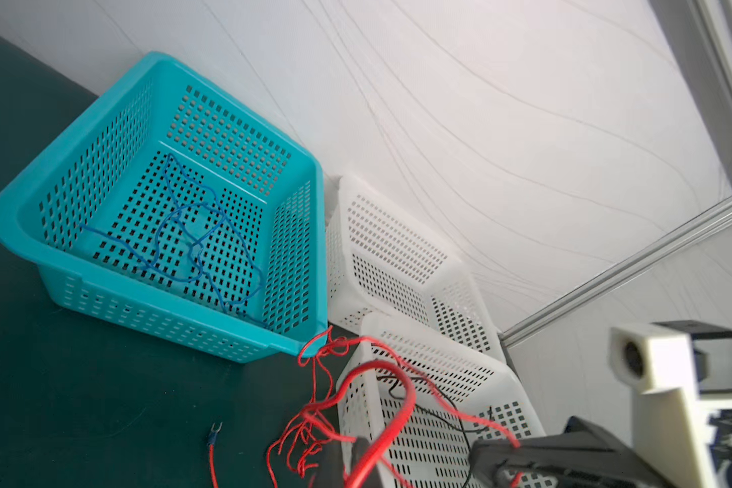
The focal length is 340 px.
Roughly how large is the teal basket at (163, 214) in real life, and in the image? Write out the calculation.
Physical size ≈ 26.4 cm
Edges: (76, 119), (300, 348)
Size in pixels = √((300 − 76)² + (348 − 119)²) = 320 px
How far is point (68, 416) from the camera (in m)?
0.262
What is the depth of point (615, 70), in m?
0.497
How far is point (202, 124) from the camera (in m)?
0.489
